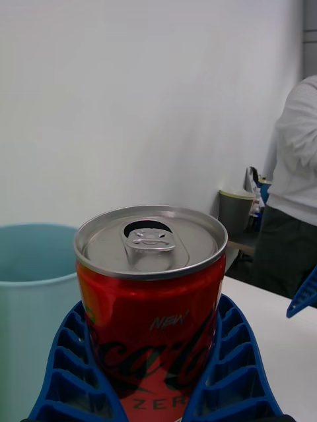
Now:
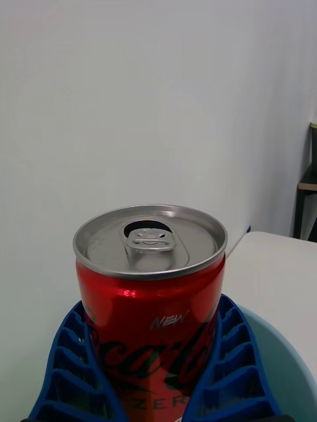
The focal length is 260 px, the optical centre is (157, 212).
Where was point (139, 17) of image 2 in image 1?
[79, 69]
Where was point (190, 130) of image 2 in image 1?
[104, 148]
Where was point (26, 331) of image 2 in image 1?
out of view
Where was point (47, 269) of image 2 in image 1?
out of view
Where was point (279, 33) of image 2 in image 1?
[191, 115]
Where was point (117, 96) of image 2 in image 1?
[53, 106]
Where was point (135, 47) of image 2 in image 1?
[73, 83]
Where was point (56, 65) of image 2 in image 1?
[18, 74]
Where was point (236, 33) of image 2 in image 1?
[153, 102]
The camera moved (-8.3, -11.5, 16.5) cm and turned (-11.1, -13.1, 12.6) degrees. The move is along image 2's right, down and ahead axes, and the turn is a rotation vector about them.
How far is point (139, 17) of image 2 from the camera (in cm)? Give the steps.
In image 1: (79, 69)
Lens distortion: small
With the camera's turn undone = (79, 69) rotated by (11.1, 13.1, -12.6) degrees = (98, 23)
Parallax in x = 98 - 139 = -41 px
Pixels from centre = 98 - 157 = -59 px
Depth = (focal length × move right - pixels from centre × move ahead) / parallax = (260 × (-8.3) - (-59) × 16.5) / (-41) = (-2158 - (-973.5)) / (-41) = -1184.5 / (-41) = 28.9 cm
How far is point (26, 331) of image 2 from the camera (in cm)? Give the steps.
In image 1: out of view, so can't triangulate
Depth ≈ 24.6 cm
